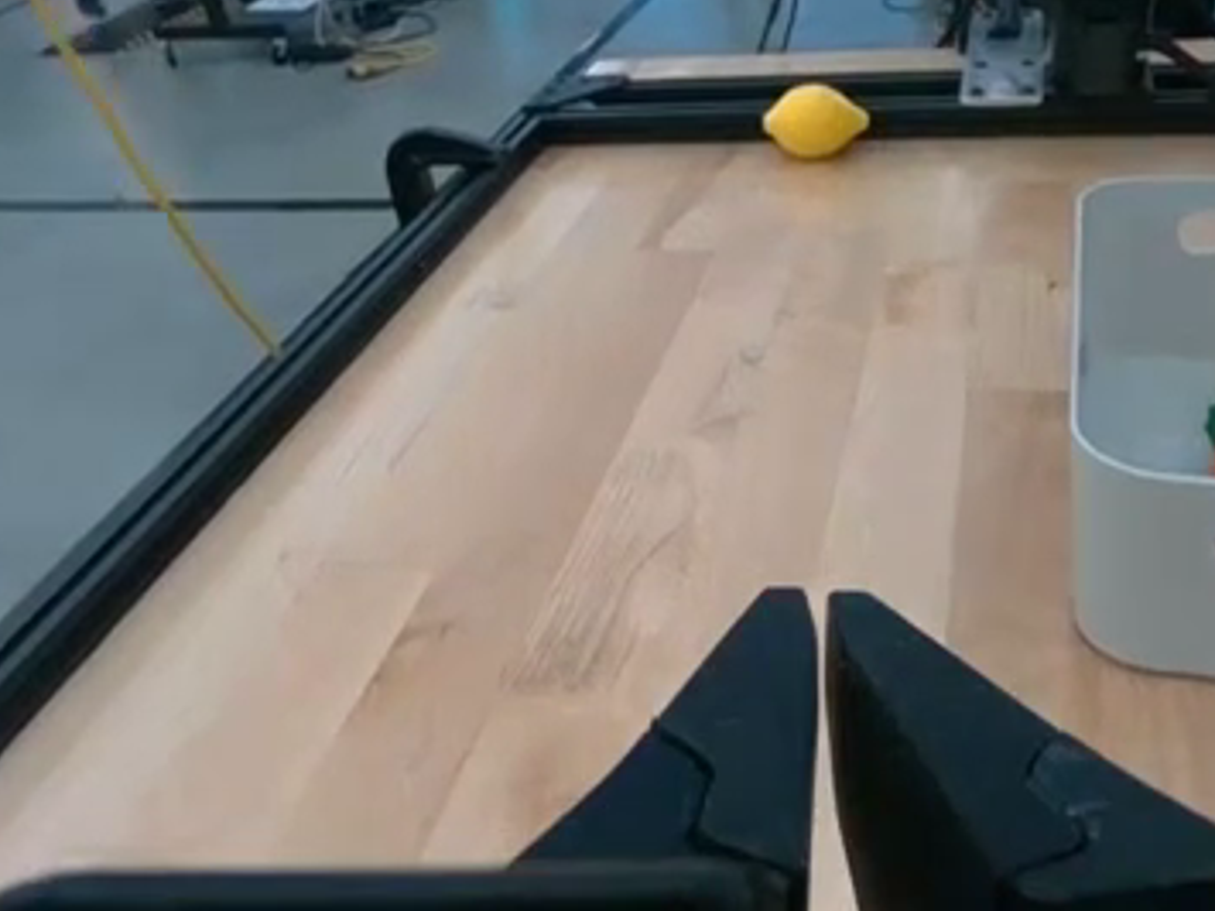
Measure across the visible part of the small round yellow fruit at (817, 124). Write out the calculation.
Real span ≈ 5.2 cm
Edges: (784, 91), (842, 149)
Span in pixels = √((842 - 784)² + (149 - 91)²) = 82 px
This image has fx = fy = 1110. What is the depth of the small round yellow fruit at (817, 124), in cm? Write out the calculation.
Distance from the camera = focal length · real span / span in pixels = 1110 · 5.2 / 82 = 70.4 cm
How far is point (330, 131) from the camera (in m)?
3.755
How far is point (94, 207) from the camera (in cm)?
343.1
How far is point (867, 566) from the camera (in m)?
0.400
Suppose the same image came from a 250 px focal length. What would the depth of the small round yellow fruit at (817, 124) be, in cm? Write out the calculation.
Distance from the camera = focal length · real span / span in pixels = 250 · 5.2 / 82 = 15.9 cm
